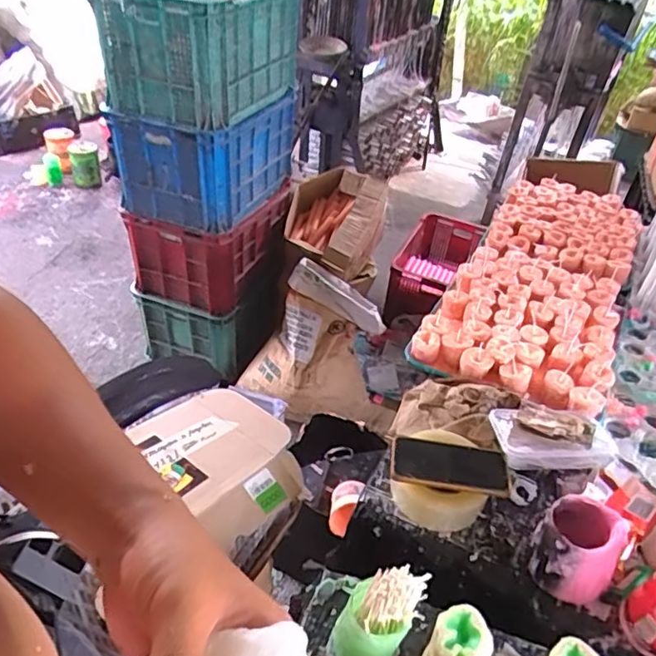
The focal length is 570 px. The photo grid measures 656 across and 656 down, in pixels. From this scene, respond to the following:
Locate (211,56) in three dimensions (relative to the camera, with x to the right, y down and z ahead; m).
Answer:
(-0.248, -0.582, 1.229)

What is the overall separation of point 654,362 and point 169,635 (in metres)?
1.033

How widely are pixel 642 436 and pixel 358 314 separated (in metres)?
0.832

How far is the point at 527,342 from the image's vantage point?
0.968 m

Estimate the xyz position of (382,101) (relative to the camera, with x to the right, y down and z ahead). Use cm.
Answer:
(25.4, -104.5, 261.6)

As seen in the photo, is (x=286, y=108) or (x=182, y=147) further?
(x=286, y=108)

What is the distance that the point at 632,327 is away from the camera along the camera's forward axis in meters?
1.104

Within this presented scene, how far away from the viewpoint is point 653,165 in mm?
1599

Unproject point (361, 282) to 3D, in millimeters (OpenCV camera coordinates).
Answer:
(106, -145, 1812)

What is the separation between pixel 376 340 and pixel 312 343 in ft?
1.271

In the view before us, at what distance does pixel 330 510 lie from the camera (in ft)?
3.651

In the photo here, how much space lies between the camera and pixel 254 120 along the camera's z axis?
144.1 cm

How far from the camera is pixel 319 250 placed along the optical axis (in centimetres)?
168.8

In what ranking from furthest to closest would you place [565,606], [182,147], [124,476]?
[182,147]
[565,606]
[124,476]

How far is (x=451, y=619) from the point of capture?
593 mm

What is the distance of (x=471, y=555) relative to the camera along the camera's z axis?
0.731 metres

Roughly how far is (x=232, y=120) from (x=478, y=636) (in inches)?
45.15

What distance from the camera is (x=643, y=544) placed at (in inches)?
29.01

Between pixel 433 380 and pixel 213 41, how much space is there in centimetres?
84.7

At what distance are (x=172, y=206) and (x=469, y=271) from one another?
0.768 m

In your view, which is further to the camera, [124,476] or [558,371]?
[558,371]

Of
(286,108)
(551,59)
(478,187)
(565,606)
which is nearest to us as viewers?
(565,606)

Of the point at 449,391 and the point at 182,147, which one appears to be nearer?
the point at 449,391
